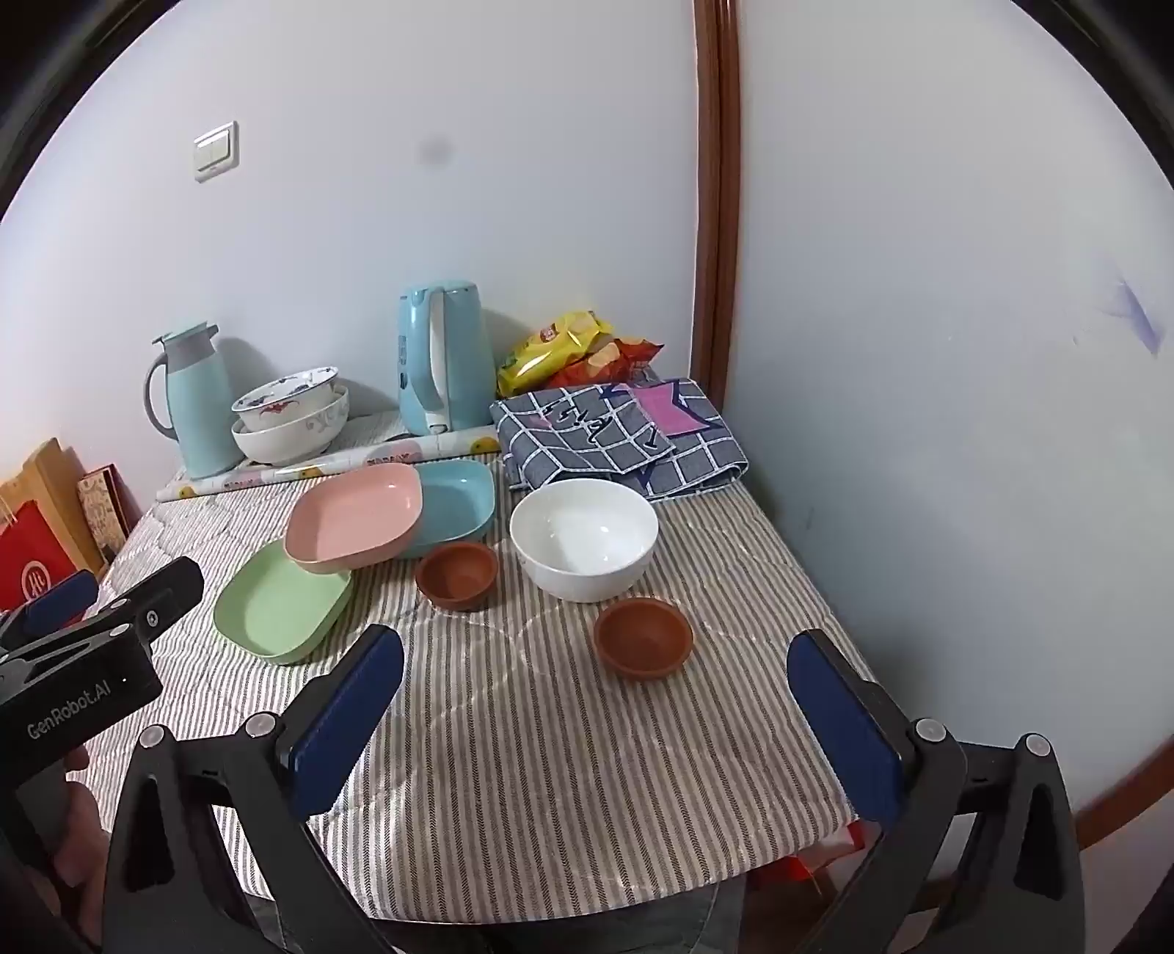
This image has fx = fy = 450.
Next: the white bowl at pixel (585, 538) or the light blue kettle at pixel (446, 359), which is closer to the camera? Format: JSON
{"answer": "white bowl"}
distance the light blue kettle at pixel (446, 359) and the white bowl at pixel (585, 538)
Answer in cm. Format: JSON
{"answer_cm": 30.7}
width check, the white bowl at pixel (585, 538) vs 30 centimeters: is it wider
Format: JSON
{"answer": false}
